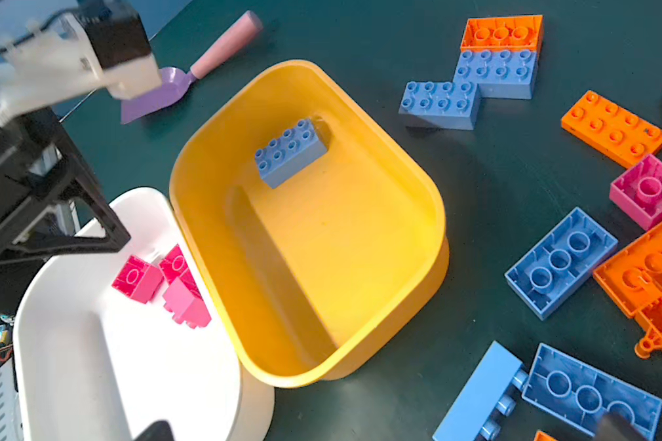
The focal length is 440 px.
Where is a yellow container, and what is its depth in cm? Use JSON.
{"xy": [321, 257], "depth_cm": 36.6}
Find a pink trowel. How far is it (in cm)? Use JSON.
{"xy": [247, 28], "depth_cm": 52.4}
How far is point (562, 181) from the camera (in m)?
0.32
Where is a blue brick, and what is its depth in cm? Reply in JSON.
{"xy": [579, 244], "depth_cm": 28.6}
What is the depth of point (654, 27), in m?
0.35
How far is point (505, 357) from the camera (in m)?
0.26
